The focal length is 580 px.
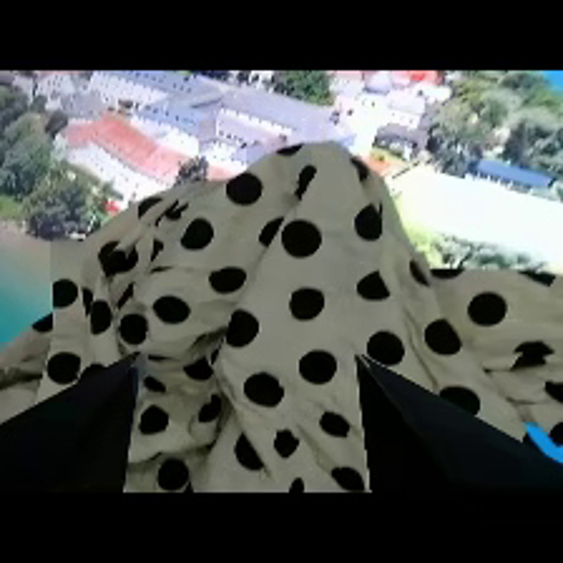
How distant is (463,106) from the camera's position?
0.38 m

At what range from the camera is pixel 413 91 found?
384 mm

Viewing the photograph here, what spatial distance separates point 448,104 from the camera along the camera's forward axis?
14.85 inches
